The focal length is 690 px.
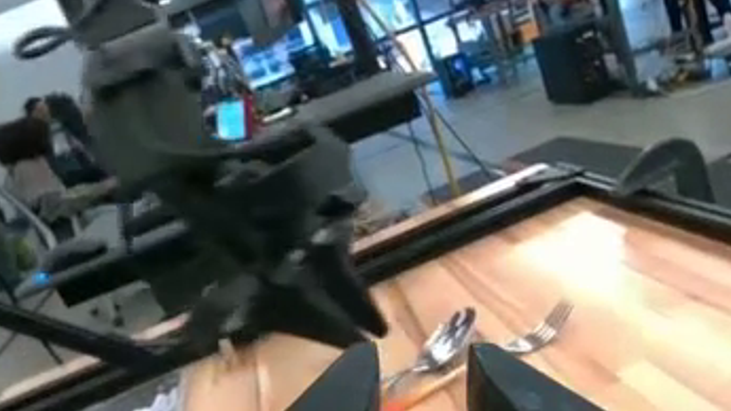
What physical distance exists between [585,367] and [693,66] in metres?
4.108

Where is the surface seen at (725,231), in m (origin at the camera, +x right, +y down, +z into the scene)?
(0.286, 0.021, 0.540)

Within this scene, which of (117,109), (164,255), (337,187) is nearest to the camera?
(117,109)

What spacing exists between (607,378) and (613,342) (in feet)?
0.142

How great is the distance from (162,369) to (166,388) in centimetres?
5.3

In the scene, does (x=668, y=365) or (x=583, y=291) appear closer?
(x=668, y=365)

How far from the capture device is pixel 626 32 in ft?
14.237

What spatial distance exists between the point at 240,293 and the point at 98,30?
184 mm

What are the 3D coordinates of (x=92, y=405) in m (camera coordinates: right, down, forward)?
(-0.282, 0.207, 0.691)

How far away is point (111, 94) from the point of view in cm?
39.3

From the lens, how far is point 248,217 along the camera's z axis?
429mm

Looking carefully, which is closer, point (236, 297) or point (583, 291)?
point (236, 297)

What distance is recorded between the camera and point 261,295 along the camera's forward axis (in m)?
0.431

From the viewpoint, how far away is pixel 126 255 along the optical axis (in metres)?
1.103

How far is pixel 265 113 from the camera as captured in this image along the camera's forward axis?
1.405 m

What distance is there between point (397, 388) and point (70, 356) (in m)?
0.458

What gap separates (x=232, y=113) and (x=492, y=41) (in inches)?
171.39

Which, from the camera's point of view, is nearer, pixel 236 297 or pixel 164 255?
pixel 236 297

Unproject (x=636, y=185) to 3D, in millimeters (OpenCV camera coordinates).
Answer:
(264, -19, 667)

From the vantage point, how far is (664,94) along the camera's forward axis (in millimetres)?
4135

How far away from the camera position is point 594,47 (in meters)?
4.538

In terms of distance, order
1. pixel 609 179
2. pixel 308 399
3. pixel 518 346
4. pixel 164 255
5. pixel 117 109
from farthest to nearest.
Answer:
pixel 164 255
pixel 609 179
pixel 518 346
pixel 117 109
pixel 308 399

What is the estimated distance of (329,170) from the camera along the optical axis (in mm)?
430
